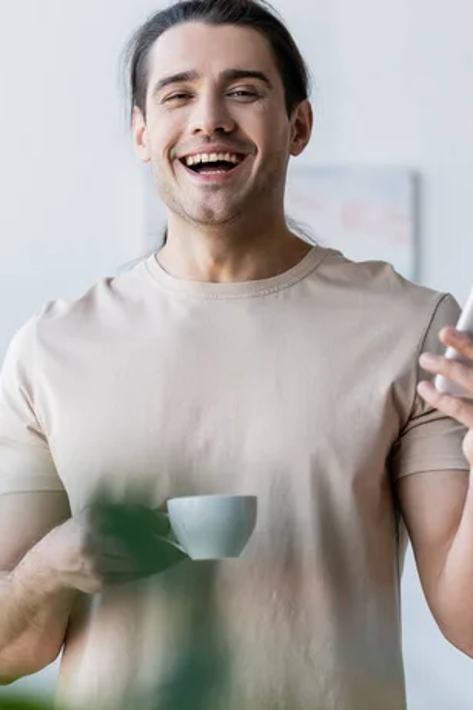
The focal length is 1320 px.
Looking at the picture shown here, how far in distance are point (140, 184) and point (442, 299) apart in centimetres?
168

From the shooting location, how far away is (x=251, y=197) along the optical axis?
1632 millimetres

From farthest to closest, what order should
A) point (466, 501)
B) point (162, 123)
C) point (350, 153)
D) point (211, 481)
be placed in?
1. point (350, 153)
2. point (162, 123)
3. point (466, 501)
4. point (211, 481)

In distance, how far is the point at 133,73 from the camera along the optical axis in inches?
71.3

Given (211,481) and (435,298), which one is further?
(435,298)

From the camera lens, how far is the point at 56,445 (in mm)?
1410

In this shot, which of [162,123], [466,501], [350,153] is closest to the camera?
[466,501]

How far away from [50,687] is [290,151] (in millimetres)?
1532

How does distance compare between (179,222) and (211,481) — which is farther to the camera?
(179,222)

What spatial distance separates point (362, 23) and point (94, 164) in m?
0.73

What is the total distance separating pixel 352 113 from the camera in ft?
10.3

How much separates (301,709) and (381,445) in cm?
116

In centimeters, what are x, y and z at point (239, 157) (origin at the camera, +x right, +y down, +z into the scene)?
(0, -25, 164)

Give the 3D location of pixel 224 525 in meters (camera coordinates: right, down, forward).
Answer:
(-0.01, 0.15, 1.19)

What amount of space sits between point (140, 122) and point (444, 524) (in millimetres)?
699

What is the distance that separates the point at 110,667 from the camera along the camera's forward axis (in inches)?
16.7

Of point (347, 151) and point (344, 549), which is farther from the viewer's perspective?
point (347, 151)

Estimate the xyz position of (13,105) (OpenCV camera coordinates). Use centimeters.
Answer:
(-54, -61, 321)

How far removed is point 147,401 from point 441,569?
381mm

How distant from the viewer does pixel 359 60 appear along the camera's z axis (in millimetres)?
3162

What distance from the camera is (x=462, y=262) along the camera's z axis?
3.16 meters

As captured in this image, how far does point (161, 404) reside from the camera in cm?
151

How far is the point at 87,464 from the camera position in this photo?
0.97 ft
